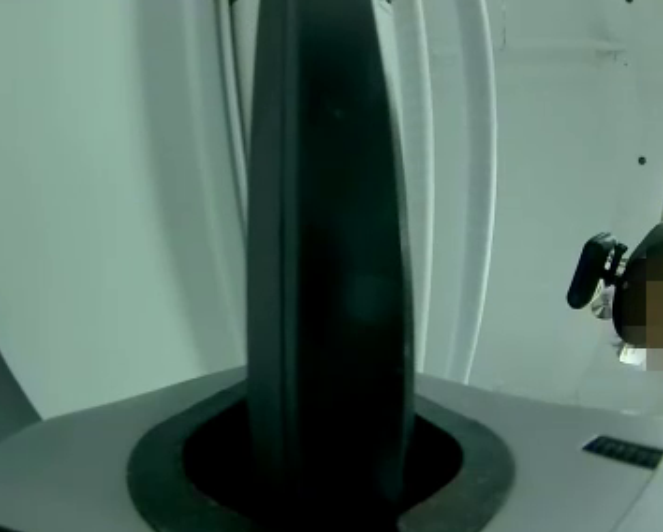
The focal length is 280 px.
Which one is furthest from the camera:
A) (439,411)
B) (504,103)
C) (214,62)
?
(504,103)

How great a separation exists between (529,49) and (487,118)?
4.049 feet

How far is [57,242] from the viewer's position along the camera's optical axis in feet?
1.534

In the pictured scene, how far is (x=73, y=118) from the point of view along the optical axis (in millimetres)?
433

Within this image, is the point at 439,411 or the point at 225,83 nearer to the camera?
the point at 439,411

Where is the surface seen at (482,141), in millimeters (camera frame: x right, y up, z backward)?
(457, 359, -744)

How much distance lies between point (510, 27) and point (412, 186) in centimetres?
144.5

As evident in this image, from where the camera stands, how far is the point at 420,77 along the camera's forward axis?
73.7 centimetres

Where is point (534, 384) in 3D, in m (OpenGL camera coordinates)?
(1.637, -0.999, -2.008)

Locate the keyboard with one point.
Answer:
(324, 124)

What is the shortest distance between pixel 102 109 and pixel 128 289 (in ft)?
1.505

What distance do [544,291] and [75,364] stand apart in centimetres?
241.2

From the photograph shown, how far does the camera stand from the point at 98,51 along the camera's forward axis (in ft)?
1.381

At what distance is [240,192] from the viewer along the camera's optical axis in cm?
90.2

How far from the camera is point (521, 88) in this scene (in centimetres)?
135.6

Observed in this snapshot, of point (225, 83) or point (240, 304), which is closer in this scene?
point (225, 83)

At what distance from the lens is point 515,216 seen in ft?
5.536

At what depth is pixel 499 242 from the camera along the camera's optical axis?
5.917ft
